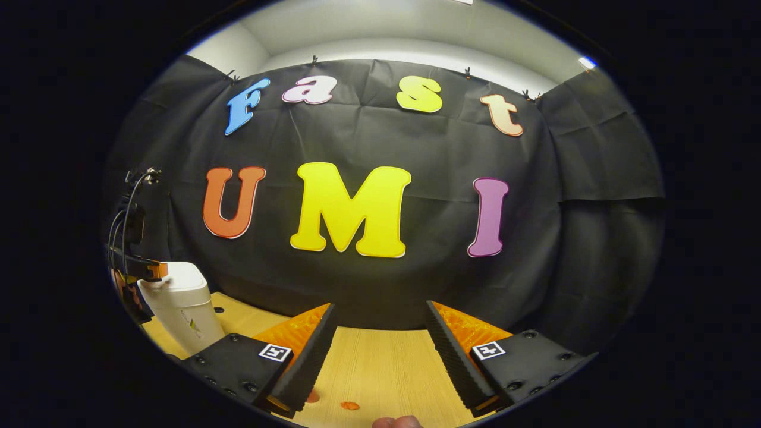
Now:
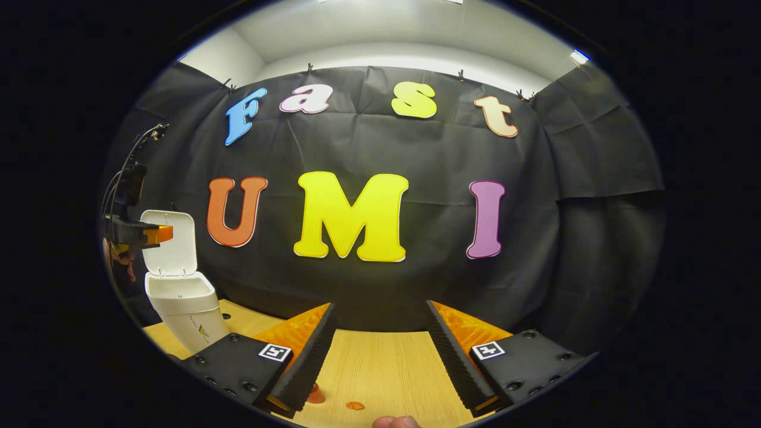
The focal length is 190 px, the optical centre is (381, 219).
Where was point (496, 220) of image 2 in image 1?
[499, 218]
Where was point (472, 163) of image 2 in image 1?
[477, 160]
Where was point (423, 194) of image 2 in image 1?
[426, 189]
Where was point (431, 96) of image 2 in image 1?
[437, 91]
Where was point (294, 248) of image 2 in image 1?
[291, 240]
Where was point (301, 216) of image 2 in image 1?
[299, 207]
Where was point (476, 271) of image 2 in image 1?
[476, 270]
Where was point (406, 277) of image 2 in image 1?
[405, 273]
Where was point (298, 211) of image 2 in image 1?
[296, 202]
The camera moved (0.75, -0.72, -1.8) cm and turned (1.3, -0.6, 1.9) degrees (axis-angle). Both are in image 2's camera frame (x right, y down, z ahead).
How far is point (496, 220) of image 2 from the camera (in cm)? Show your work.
Same point in image 1: (499, 218)
Lens distortion: too large to triangulate
Depth by eye ≈ 58.7 cm
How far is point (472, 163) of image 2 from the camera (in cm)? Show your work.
Same point in image 1: (477, 160)
Lens distortion: too large to triangulate
Depth by eye ≈ 62.3 cm
